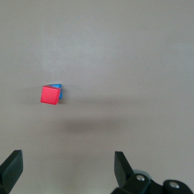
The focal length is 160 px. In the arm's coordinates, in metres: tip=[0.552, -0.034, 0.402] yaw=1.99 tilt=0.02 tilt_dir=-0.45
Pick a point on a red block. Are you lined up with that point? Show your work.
Red block: at (50, 95)
Spot straight below the gripper: (77, 99)
Error right in the image ~ -0.077 m
Error up in the image ~ 0.030 m
Image right, in the arm's axes = (cos(yaw), sin(yaw)) = (cos(1.99), sin(1.99)) = (-0.407, 0.913)
Image up, in the arm's axes = (-sin(yaw), cos(yaw)) = (-0.913, -0.407)
Move = error right * image right + error up * image up = -0.077 * (-0.407, 0.913) + 0.030 * (-0.913, -0.407) = (0.004, -0.083) m
Target = tip + move = (0.552, -0.034) + (0.004, -0.083) = (0.556, -0.117) m
Length of the move = sqrt(0.004**2 + (-0.083)**2) = 0.083 m
Lined up (within 0.02 m)? 0.083 >= 0.02, so no
